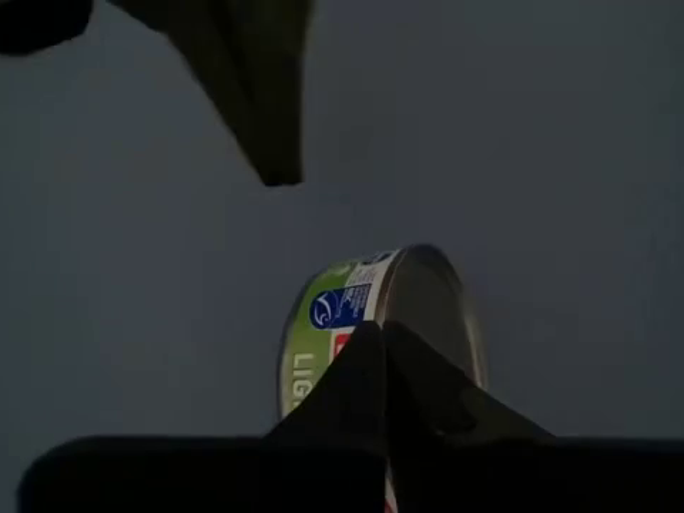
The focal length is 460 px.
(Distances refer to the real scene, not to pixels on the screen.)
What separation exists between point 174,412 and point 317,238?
0.103m

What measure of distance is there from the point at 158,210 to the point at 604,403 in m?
0.225

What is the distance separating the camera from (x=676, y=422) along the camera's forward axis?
0.164 m

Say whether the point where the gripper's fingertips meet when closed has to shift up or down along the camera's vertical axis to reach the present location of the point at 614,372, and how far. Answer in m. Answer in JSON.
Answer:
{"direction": "down", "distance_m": 0.024}

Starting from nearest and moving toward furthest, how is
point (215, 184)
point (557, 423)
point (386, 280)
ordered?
point (386, 280)
point (557, 423)
point (215, 184)

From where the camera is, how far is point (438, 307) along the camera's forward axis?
0.474 feet

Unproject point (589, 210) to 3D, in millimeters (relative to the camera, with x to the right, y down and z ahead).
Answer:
(104, -20, 198)

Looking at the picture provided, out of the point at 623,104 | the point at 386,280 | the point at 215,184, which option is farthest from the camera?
the point at 215,184

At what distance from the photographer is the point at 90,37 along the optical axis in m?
0.317

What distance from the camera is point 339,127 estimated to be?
0.242 m

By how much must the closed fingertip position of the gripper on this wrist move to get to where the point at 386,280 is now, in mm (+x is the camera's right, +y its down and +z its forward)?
(3, -13, 6)

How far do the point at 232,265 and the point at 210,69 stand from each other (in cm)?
12.0

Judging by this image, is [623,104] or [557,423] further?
[623,104]

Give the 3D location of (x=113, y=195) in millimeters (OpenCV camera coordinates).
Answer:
(-131, -34, 260)

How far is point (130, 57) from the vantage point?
0.978 ft

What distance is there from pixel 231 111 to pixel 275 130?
0.013m

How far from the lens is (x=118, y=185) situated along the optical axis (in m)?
0.262

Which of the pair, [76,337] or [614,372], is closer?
[614,372]

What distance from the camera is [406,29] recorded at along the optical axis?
0.255 meters

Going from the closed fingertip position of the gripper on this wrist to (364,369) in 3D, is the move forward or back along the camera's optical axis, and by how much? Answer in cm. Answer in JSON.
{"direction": "back", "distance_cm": 3.2}

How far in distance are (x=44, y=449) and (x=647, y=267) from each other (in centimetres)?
27.8

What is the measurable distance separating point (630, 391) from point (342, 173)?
152 mm

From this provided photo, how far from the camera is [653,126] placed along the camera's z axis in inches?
8.06

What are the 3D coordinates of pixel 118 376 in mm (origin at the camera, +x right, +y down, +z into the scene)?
(-108, 58, 219)

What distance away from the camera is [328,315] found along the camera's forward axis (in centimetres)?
11.7

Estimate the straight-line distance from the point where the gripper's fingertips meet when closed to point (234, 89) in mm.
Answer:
74
